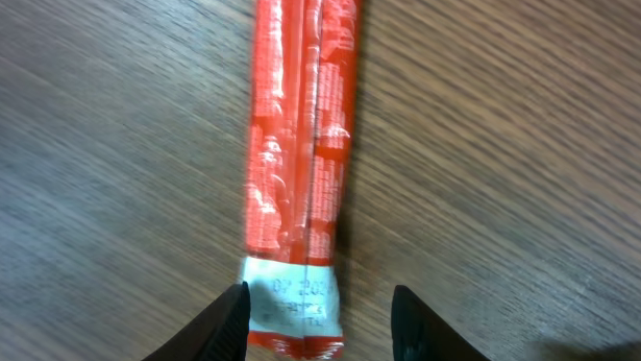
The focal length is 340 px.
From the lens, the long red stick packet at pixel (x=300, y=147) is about 10 centimeters away.
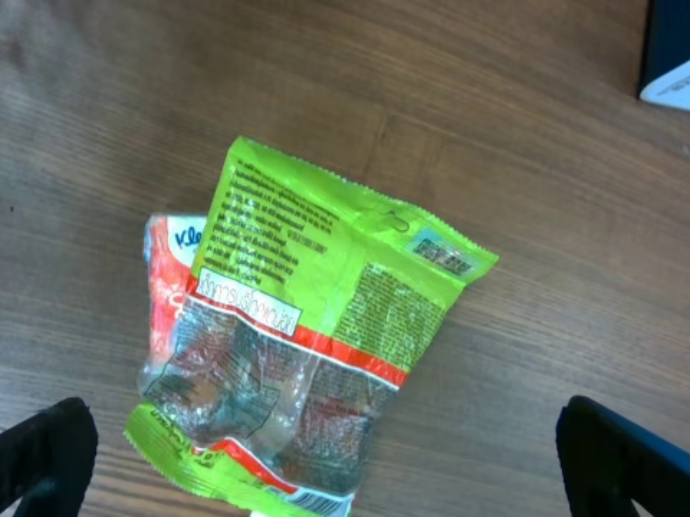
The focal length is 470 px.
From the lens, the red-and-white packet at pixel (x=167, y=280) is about 21 centimeters away.
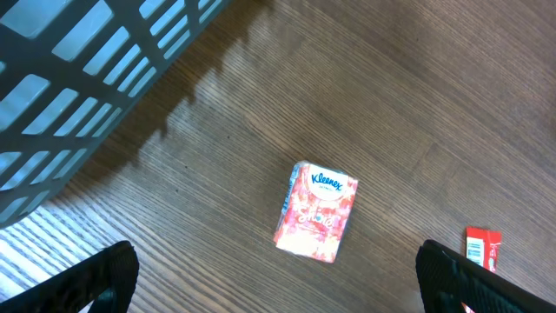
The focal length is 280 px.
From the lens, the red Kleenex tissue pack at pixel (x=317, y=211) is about 23 centimeters away.
